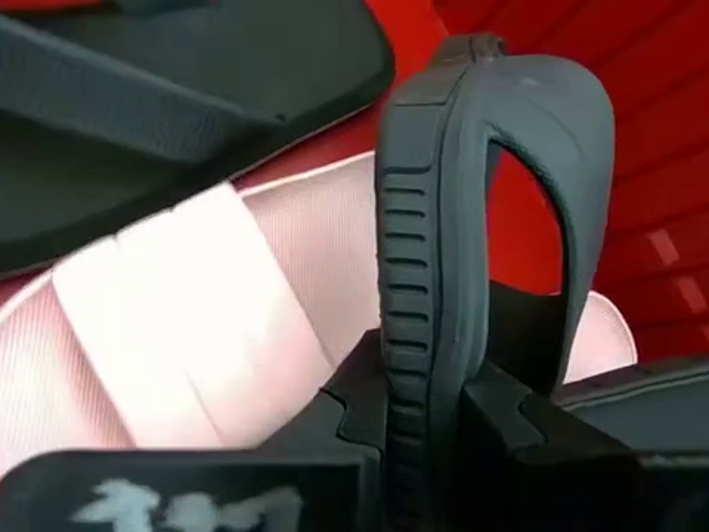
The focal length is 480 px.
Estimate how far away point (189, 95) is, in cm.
19.2
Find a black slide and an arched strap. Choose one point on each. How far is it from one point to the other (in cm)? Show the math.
Black slide: pixel (73, 116), depth ≈ 17.3 cm
Arched strap: pixel (191, 324), depth ≈ 17.0 cm
Offset across the image ≈ 8.8 cm
Depth offset = 17.3 - 17.0 = 0.3 cm
Straight-line distance = √(offset across the image² + depth offset²) = √(8.8² + 0.3²) = 8.8 cm
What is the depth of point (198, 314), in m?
0.172
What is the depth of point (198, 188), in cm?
21.2
